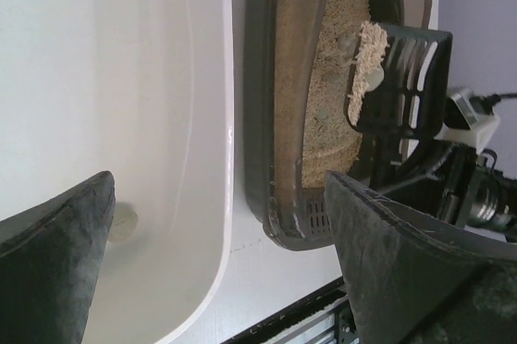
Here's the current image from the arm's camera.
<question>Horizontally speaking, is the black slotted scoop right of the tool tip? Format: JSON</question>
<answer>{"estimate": true}</answer>
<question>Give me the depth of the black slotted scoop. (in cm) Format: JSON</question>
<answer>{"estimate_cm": 38.2}</answer>
